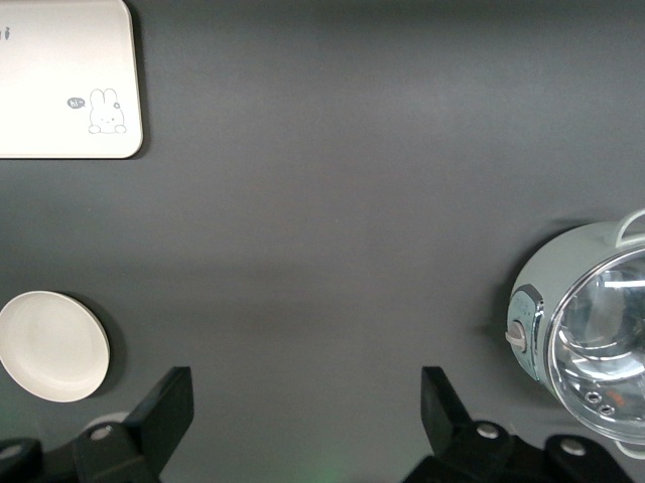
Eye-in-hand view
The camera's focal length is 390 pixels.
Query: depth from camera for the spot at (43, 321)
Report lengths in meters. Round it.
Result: Approx. 0.65 meters
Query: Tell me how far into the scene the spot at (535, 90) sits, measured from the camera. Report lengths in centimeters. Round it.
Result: Approx. 50 centimeters
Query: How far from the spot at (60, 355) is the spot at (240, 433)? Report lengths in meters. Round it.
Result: Approx. 0.33 meters
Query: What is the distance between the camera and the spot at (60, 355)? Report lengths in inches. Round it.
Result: Approx. 26 inches
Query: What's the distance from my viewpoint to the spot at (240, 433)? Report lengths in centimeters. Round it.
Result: Approx. 66 centimeters
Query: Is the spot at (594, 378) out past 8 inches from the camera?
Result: Yep
